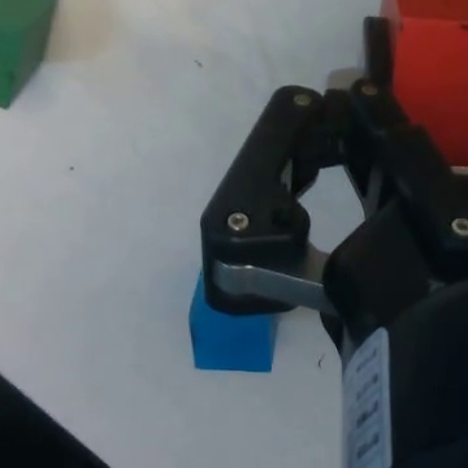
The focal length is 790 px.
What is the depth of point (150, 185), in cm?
48.4
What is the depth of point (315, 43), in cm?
42.0
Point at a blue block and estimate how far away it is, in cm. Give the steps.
Location: (228, 343)
Edges: (189, 321), (275, 325)
Size in pixels = √((275 − 189)² + (325 − 321)²) = 86 px
True size ≈ 5.3 cm
Distance = focal length × true size / size in pixels = 790 × 5.3 / 86 = 48.7 cm
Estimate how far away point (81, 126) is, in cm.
46.0
